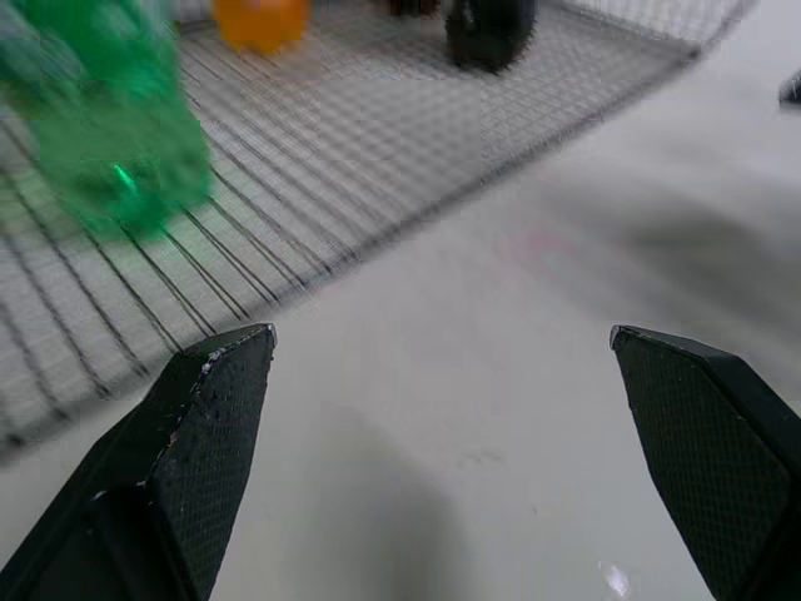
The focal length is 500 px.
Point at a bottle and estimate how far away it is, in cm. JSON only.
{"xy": [259, 25], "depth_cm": 31.1}
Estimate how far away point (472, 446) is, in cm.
14.9
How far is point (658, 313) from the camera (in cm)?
18.9
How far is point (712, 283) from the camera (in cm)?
20.2
